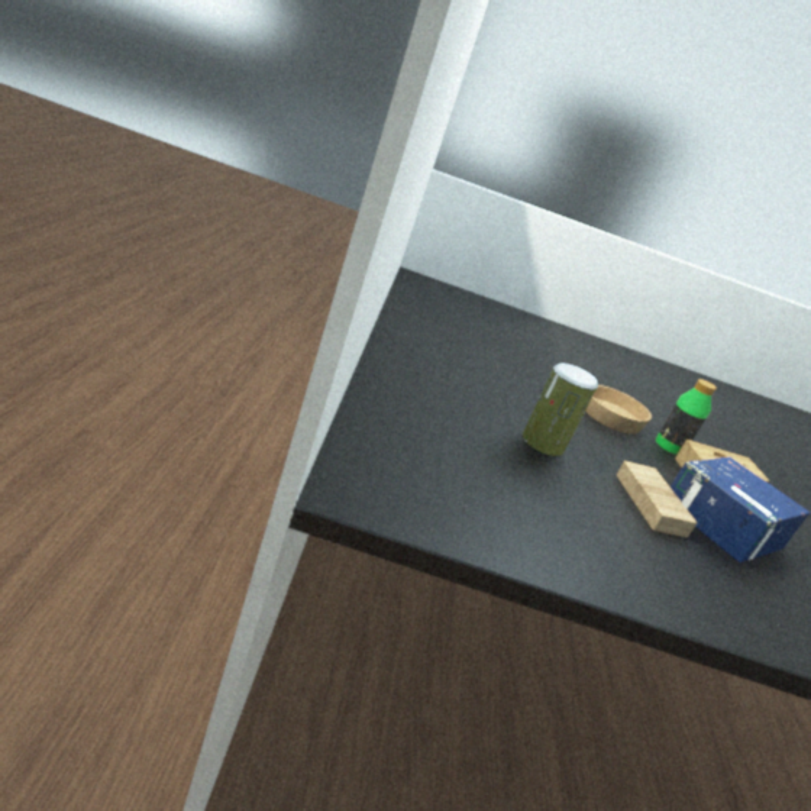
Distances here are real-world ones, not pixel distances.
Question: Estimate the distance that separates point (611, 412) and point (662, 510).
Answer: 28 cm

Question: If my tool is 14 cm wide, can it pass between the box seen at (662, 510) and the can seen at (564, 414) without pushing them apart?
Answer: no

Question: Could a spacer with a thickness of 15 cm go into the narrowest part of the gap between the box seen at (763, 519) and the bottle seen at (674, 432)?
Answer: no

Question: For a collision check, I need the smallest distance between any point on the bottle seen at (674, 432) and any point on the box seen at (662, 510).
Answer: 16 cm

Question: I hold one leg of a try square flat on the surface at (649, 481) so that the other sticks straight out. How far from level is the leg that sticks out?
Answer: 89 degrees

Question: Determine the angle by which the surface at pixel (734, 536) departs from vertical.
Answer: 0 degrees

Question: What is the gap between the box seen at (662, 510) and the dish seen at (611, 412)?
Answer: 15 cm

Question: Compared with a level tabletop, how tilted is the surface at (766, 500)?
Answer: 0 degrees

